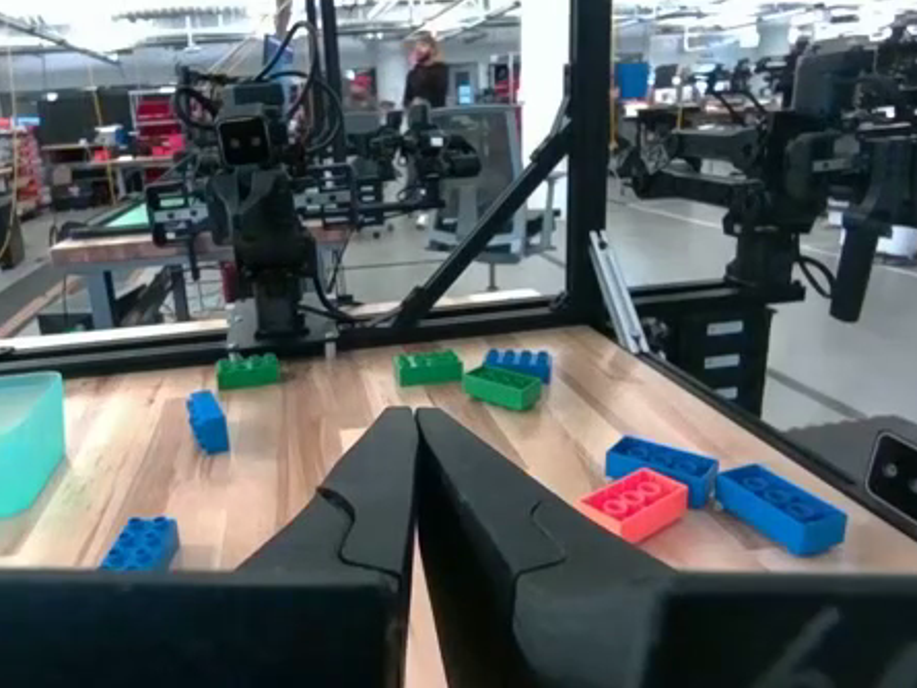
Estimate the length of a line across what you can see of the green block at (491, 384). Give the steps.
Physical size ≈ 6.8 cm
Edge pixels: (464, 378), (538, 396)
Size in the image = √((538 - 464)² + (396 - 378)²) = 76 px
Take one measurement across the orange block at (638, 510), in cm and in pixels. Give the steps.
Physical size ≈ 3.6 cm
Edge pixels: (622, 478), (651, 535)
Size in the image = √((651 - 622)² + (535 - 478)²) = 64 px
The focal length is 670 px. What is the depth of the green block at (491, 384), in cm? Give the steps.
Depth = focal length × physical size / size in the image = 670 × 6.8 / 76 = 59.9 cm
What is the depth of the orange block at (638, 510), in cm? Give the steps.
Depth = focal length × physical size / size in the image = 670 × 3.6 / 64 = 37.7 cm
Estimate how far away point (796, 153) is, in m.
0.698
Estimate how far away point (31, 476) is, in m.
0.486
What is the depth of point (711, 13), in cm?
429.3
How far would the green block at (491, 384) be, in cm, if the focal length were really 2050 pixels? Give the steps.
Depth = focal length × physical size / size in the image = 2050 × 6.8 / 76 = 183.4 cm
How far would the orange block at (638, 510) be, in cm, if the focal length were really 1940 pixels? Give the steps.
Depth = focal length × physical size / size in the image = 1940 × 3.6 / 64 = 109.1 cm
